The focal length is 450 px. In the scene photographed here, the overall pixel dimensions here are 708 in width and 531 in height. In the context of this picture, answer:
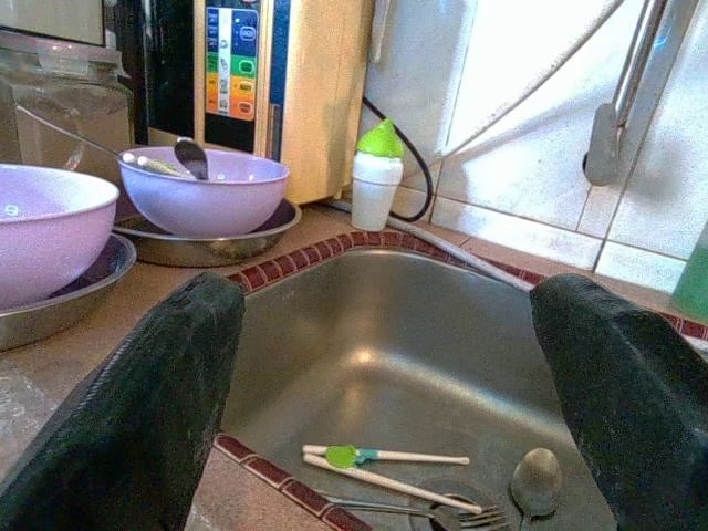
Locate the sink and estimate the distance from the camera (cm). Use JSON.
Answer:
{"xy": [387, 344], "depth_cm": 49.0}

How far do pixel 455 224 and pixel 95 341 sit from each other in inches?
15.94

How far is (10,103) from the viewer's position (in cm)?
39.1

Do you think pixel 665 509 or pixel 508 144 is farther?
pixel 508 144

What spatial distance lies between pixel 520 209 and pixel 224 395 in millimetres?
466

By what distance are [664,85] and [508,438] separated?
361mm

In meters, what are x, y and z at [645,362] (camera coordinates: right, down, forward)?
(0.044, 0.015, 0.066)

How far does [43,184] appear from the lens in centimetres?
29.7

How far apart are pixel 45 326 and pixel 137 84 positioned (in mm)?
387

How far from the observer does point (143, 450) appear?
0.192 feet

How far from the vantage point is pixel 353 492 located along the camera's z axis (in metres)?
0.363

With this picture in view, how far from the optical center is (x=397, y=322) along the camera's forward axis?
48.3 cm

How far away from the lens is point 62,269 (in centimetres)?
22.7

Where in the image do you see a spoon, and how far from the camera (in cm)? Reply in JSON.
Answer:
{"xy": [537, 482], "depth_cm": 38.4}

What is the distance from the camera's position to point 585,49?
0.427 metres

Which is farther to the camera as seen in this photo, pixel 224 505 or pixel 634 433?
pixel 224 505

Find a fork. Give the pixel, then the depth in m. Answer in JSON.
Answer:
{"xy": [443, 512], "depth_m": 0.354}

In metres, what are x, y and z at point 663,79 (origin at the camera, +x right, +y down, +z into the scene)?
(0.282, -0.166, 0.402)

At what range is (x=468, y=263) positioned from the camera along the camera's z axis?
45.0 centimetres

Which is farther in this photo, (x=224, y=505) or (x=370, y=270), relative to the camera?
(x=370, y=270)
